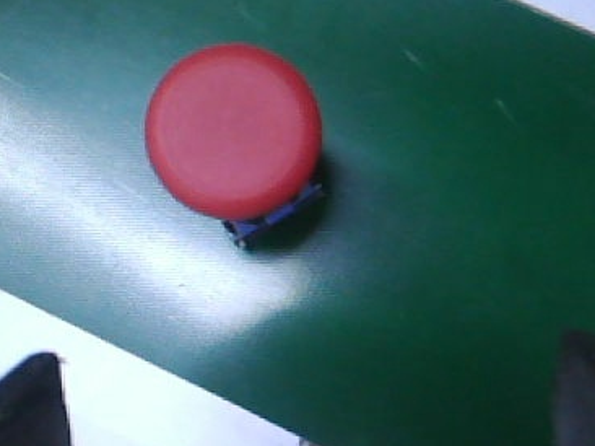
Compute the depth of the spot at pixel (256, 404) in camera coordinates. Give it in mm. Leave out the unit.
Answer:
240
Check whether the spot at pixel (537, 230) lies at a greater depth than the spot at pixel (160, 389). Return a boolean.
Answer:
false
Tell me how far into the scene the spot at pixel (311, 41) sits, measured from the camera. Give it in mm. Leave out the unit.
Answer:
250
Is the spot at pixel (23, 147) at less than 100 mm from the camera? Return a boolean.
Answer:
false
